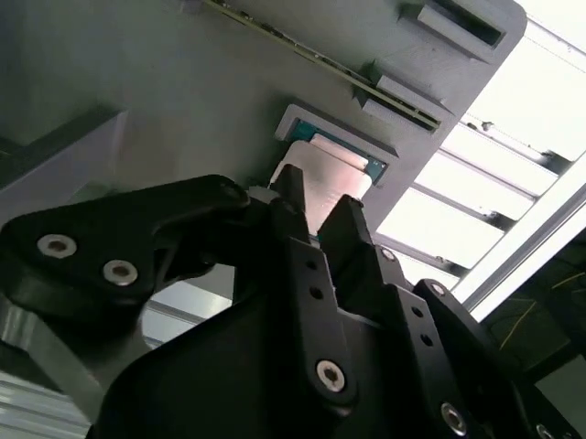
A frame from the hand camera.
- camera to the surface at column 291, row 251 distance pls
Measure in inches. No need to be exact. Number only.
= 4
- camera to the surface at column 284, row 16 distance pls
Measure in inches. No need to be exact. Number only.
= 6
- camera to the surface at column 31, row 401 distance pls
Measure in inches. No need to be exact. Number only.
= 13
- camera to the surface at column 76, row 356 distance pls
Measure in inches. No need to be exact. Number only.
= 2
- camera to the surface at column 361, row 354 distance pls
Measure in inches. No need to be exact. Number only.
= 3
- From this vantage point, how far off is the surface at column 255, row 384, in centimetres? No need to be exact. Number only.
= 6
